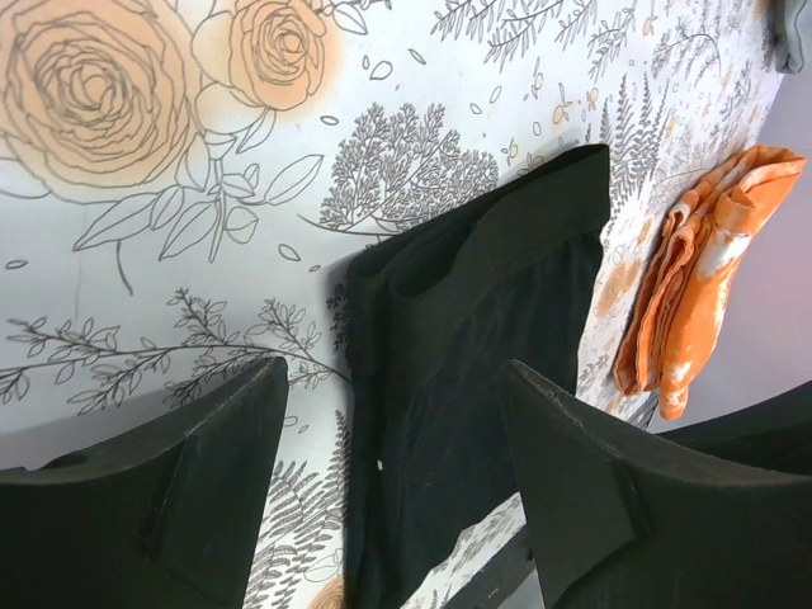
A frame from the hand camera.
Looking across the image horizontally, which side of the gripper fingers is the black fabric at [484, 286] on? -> Right.
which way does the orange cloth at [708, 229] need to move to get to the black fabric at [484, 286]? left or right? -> Left.
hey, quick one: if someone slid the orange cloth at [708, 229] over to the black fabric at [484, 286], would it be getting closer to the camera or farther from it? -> Closer.
